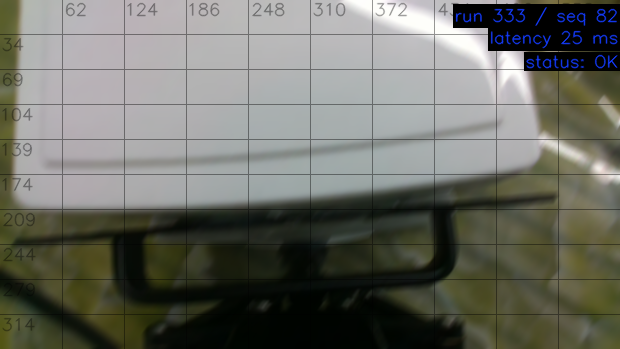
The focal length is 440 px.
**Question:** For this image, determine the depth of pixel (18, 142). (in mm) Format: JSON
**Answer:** {"result_mm": 145}

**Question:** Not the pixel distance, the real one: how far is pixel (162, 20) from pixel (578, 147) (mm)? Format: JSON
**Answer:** {"result_mm": 311}

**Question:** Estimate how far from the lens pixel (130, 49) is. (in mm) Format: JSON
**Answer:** {"result_mm": 146}

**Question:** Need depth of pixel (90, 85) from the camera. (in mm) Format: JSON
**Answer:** {"result_mm": 145}

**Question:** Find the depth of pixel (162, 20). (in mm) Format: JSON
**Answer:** {"result_mm": 146}

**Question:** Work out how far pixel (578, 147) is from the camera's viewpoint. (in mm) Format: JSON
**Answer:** {"result_mm": 330}

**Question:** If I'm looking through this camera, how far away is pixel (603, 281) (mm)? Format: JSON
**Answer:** {"result_mm": 313}

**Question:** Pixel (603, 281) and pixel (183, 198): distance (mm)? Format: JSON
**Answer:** {"result_mm": 312}

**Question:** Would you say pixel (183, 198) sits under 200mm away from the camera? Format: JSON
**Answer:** {"result": true}

